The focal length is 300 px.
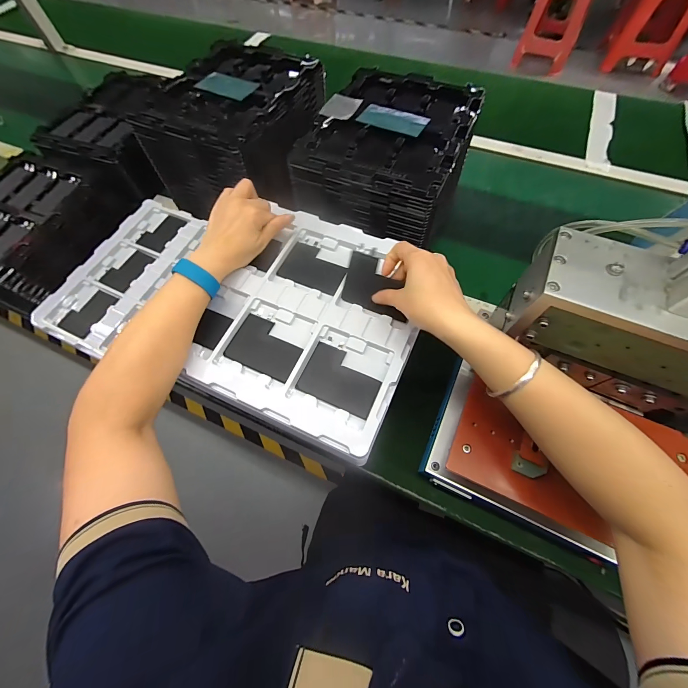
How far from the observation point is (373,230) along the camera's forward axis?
0.458 m

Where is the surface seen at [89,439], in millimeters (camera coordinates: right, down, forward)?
(-222, 84, 266)

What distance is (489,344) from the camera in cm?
26.3

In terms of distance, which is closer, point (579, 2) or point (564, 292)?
point (564, 292)

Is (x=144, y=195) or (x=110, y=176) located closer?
(x=110, y=176)

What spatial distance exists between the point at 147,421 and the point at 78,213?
20.18 inches

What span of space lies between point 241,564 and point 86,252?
79.2 centimetres

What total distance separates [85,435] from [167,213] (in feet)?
1.694

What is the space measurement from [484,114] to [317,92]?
471 millimetres

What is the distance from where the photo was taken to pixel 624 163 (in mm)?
648

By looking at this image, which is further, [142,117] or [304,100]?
[304,100]

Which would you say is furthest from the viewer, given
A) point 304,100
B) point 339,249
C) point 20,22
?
point 20,22

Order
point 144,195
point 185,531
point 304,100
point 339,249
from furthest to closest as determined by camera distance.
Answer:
point 144,195 > point 304,100 > point 339,249 > point 185,531

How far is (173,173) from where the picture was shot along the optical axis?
1.793 ft

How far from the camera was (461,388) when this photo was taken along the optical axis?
1.293ft

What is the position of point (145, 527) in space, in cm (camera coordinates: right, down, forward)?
(-14.6, 13.5, 22.4)

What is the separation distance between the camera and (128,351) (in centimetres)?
29.8

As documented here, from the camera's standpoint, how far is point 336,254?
16.87 inches

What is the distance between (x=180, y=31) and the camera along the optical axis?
1185mm

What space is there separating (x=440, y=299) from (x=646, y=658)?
282 millimetres

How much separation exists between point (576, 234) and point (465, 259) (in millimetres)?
335

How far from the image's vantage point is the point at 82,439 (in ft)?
0.878

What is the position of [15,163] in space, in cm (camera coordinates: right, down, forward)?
(-63.9, -35.1, 59.2)
